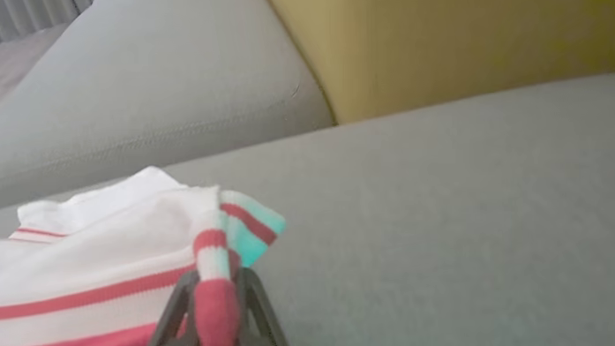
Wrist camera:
Q1. For this image, is the camera closer to the spot at pixel (x=598, y=199) or not, when compared with the spot at pixel (x=437, y=283)? Return a boolean.
A1. False

Q2. What's the z-distance of the spot at pixel (x=600, y=89) from the camera? In cm, please. No need to be exact.
A2. Approx. 41 cm.

Q3. the spot at pixel (x=250, y=181) further from lens than the spot at pixel (x=334, y=221)
Return a boolean.
A3. True

Q4. The spot at pixel (x=279, y=40) — depth? In cm, please. No need to be exact.
A4. Approx. 74 cm.

Q5. Along the viewing direction, how far away is the spot at pixel (x=598, y=216)? In cm, please. No need to be exact.
A5. Approx. 26 cm.

